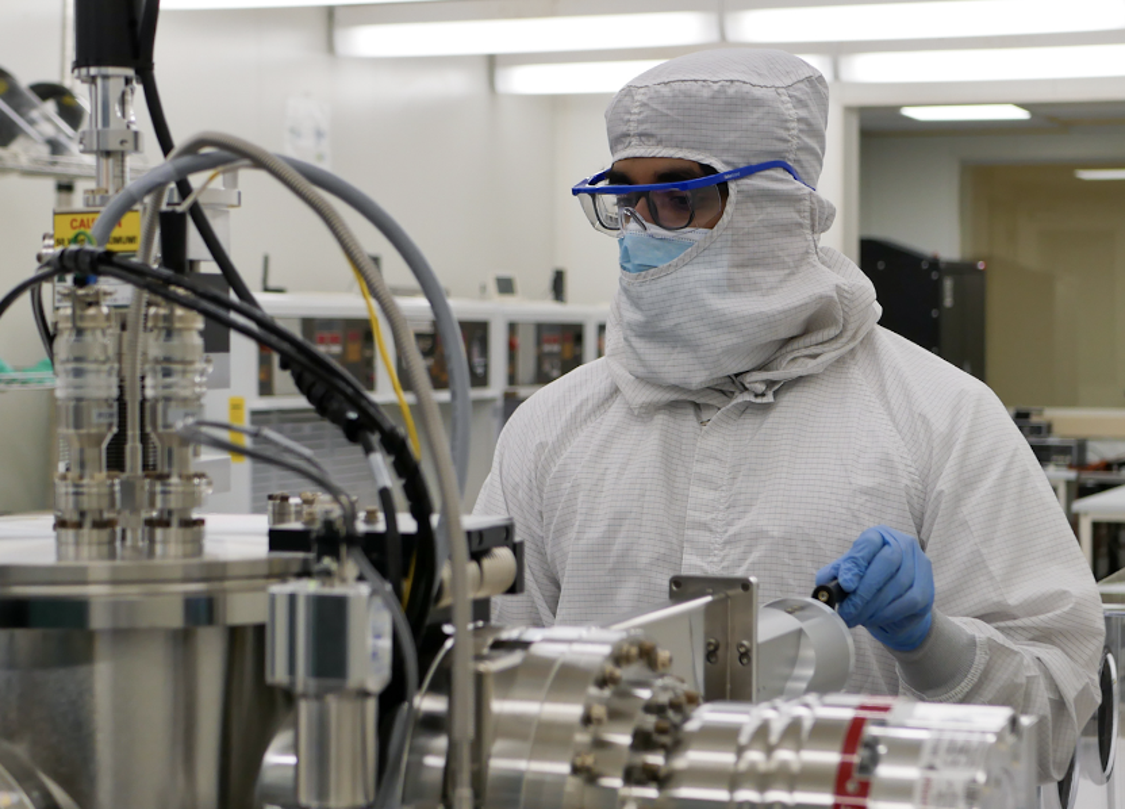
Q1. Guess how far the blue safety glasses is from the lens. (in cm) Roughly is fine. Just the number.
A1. 171

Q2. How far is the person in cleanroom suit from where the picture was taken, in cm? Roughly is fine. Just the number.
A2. 170

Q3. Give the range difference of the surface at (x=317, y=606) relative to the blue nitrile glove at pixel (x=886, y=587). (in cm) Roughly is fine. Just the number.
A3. -49

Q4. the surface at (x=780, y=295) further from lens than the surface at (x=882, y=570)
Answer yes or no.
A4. yes

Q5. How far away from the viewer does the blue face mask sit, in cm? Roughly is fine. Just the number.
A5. 173

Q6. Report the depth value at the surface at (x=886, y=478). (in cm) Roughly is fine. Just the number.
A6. 164

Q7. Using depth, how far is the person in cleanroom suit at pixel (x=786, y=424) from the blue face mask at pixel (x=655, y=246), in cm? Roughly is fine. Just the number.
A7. 20

